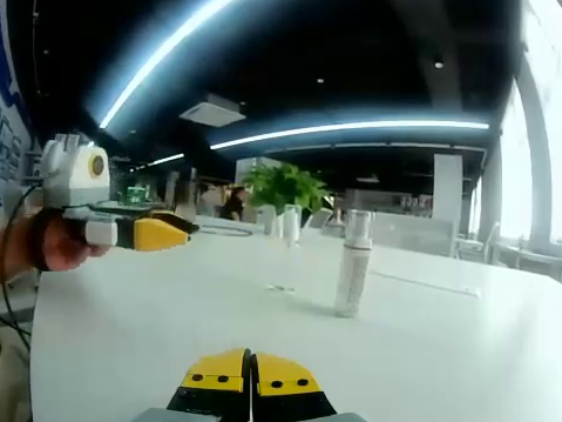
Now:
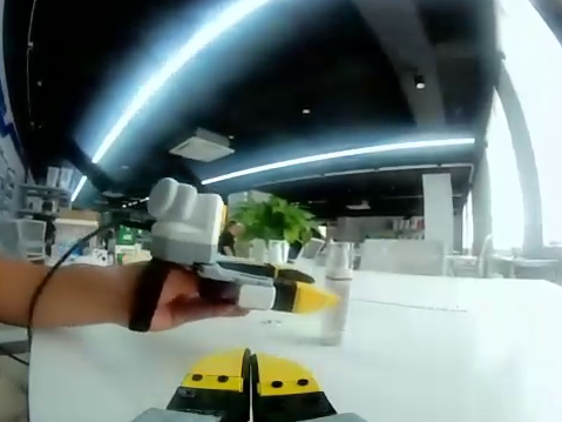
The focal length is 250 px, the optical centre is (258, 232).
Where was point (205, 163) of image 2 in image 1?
[216, 129]
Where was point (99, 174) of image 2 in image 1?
[106, 139]
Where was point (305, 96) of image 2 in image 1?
[320, 67]
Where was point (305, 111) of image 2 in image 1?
[319, 80]
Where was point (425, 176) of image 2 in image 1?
[437, 156]
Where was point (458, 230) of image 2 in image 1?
[465, 214]
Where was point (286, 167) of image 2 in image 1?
[298, 135]
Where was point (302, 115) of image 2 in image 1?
[316, 85]
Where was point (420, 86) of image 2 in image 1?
[438, 66]
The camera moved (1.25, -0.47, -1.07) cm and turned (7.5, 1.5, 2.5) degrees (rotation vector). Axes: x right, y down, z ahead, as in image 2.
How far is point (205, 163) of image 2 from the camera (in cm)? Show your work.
Same point in image 1: (216, 129)
Lens distortion: too large to triangulate
Depth by eye ~ 480.4 cm
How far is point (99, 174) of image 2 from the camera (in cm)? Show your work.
Same point in image 1: (106, 139)
Lens distortion: too large to triangulate
Depth by eye ~ 470.0 cm
